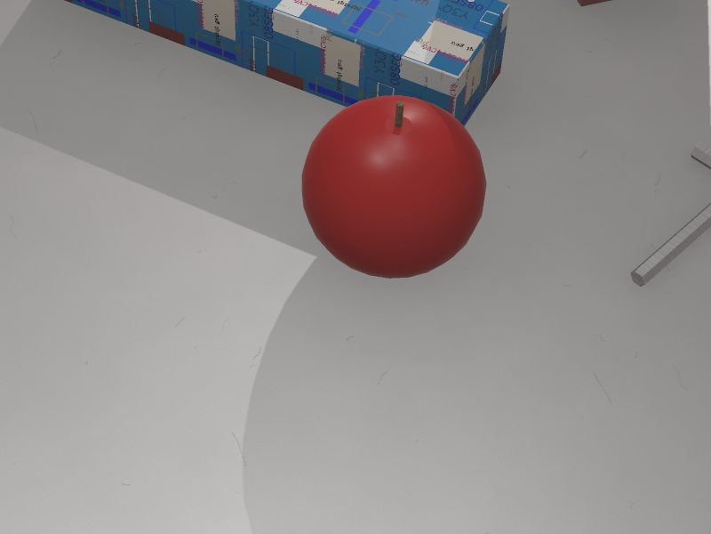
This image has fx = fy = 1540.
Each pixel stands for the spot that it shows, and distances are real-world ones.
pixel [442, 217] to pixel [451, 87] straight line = 8 cm
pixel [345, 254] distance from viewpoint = 53 cm
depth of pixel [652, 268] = 55 cm
